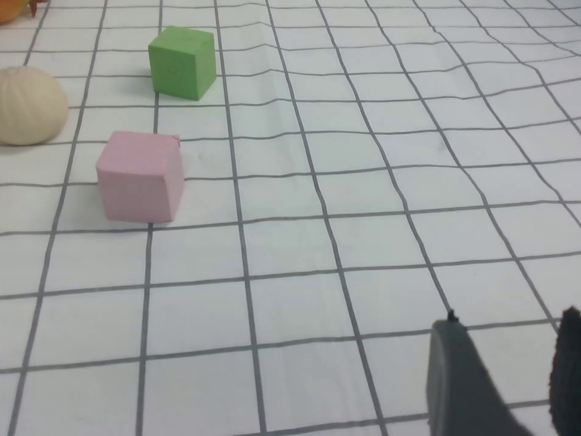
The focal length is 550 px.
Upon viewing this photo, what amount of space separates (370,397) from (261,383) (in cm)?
4.6

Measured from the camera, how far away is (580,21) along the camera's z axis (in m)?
0.532

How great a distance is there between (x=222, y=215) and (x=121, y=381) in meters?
0.109

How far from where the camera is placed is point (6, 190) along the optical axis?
12.41 inches

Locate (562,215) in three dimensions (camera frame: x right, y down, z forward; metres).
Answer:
(0.157, -0.002, 0.317)

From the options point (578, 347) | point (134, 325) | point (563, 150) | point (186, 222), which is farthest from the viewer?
point (563, 150)

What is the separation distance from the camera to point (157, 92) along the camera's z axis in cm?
39.7

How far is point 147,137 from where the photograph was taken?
29.8 centimetres

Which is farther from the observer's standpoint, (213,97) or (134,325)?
(213,97)

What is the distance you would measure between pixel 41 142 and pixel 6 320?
138mm

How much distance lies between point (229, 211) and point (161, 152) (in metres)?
0.049

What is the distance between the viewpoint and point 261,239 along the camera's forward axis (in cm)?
29.2

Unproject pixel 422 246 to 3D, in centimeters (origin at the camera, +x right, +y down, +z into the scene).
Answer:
(7.1, 1.5, 29.3)

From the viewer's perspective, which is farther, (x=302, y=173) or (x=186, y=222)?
(x=302, y=173)

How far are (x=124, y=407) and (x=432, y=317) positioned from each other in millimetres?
141

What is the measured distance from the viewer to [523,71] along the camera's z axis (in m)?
0.451

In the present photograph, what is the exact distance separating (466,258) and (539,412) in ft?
0.287

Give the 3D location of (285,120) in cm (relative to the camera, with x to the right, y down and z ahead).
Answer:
(-0.3, -6.7, 37.8)

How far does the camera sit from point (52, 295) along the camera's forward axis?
0.261 meters

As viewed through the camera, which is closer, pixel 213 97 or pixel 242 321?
pixel 242 321

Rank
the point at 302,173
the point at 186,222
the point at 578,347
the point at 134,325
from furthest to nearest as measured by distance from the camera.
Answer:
1. the point at 302,173
2. the point at 186,222
3. the point at 134,325
4. the point at 578,347

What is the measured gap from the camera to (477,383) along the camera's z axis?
0.083 metres

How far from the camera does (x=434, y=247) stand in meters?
0.292
